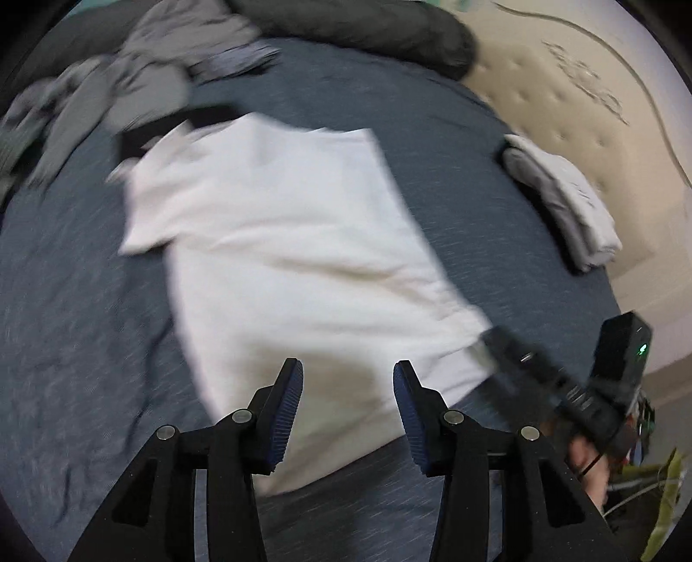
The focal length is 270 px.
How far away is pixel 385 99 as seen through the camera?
1.469 ft

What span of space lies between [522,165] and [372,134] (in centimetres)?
37.5

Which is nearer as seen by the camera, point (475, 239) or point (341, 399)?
point (341, 399)

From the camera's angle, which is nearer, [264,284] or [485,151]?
[264,284]

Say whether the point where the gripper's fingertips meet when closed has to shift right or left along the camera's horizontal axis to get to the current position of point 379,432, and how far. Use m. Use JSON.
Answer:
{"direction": "right", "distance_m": 0.024}

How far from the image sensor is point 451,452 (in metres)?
0.06

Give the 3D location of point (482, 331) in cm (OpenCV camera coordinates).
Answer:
(14.3, 4.0, 25.4)

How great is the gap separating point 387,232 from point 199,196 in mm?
182

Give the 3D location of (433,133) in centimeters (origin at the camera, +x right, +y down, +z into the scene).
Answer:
(16.9, -31.9, 44.1)

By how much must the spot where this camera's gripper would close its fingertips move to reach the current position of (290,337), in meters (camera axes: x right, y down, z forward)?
(-0.041, -0.004, 0.054)

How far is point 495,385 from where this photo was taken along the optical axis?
0.24m

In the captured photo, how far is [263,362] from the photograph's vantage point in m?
0.17

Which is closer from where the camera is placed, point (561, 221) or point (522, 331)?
point (522, 331)

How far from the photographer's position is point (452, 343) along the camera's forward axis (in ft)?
0.76

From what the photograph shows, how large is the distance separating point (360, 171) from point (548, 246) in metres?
0.41

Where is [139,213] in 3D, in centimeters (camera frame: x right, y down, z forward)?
(-17.2, -6.7, 16.3)

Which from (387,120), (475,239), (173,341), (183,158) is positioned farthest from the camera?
(387,120)

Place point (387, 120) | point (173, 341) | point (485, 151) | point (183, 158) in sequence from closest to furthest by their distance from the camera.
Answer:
point (173, 341) < point (183, 158) < point (387, 120) < point (485, 151)

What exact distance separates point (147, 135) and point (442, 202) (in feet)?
1.31

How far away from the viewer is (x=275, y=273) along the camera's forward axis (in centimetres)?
19.8

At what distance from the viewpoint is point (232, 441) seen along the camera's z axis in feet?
0.20

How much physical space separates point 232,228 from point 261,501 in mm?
207

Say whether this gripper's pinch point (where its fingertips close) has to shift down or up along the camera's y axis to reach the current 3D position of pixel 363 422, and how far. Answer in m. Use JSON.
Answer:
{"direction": "down", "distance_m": 0.060}

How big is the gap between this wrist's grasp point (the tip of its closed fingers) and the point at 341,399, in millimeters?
64

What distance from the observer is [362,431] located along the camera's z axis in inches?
6.95

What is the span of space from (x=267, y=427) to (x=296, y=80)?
0.54m

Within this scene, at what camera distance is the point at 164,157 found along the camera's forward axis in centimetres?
18.2
